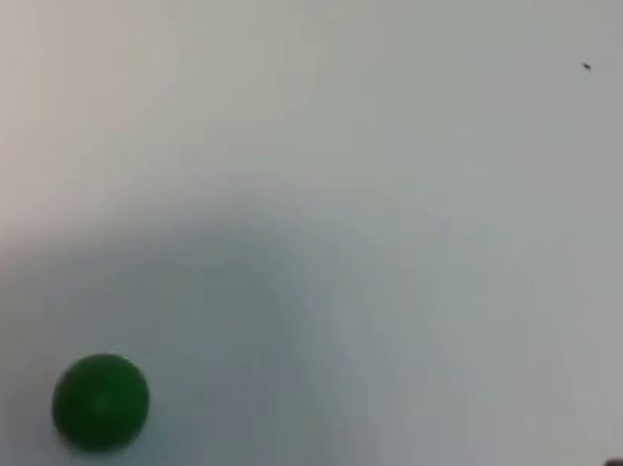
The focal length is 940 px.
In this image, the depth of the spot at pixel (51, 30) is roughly 61.9 centimeters.
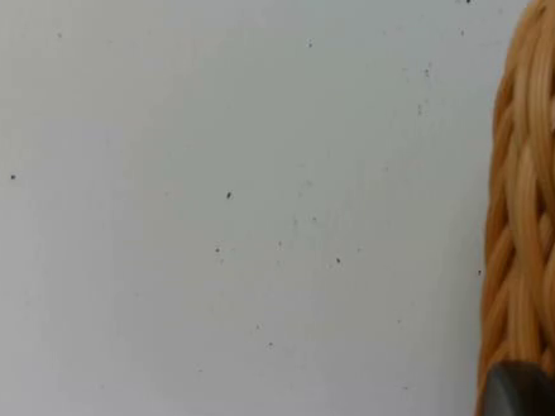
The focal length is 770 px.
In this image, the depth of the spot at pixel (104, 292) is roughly 18.7 centimeters.
